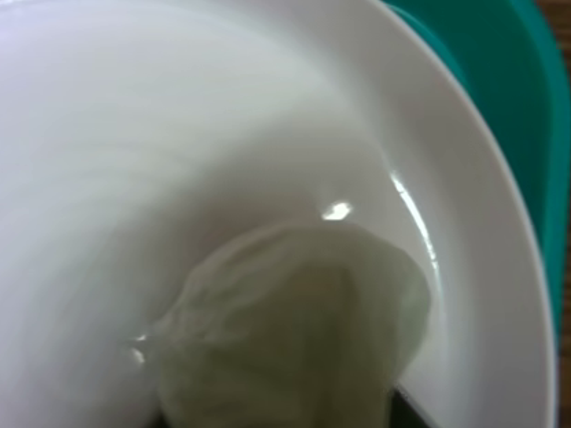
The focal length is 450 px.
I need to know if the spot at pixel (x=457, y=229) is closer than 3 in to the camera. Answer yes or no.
No.
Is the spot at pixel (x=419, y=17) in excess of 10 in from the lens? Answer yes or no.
No.
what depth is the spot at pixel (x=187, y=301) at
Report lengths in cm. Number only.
9.2
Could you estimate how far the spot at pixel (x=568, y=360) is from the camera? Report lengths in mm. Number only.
105
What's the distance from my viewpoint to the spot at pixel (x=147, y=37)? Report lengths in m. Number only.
0.100
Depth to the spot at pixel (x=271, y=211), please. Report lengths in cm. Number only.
10.0
